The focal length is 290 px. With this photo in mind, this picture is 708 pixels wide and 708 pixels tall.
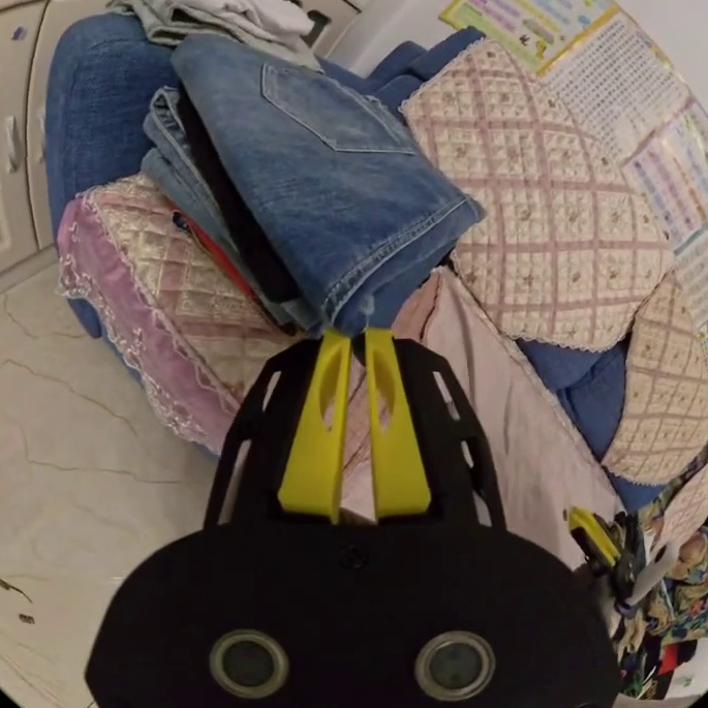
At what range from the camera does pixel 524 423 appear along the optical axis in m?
0.814

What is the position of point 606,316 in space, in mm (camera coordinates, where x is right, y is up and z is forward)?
(1026, 130, 913)

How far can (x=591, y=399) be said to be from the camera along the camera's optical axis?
3.611ft

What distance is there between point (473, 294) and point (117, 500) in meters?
1.454

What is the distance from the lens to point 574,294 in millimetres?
892

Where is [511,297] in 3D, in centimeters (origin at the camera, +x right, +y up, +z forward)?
(56.7, 19.7, 94.7)

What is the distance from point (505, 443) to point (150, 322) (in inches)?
32.58

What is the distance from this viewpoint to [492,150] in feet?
2.564

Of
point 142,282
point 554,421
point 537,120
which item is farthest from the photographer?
point 554,421

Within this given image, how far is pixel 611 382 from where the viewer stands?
104.0 cm

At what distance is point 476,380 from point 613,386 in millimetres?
935

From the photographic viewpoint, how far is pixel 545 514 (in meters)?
0.675

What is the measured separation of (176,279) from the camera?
0.414m

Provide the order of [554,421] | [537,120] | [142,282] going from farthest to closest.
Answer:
[554,421], [537,120], [142,282]

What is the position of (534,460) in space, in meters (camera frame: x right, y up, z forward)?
(0.544, -0.331, 0.756)

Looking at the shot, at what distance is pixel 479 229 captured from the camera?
86.7 centimetres

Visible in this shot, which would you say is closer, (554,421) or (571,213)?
(571,213)

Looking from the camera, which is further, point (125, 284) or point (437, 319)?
point (437, 319)

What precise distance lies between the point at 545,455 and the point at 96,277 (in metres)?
1.273

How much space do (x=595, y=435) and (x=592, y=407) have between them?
183mm

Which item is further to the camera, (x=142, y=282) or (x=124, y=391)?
(x=124, y=391)

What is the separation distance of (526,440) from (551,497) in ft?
0.718

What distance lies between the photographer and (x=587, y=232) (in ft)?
2.630
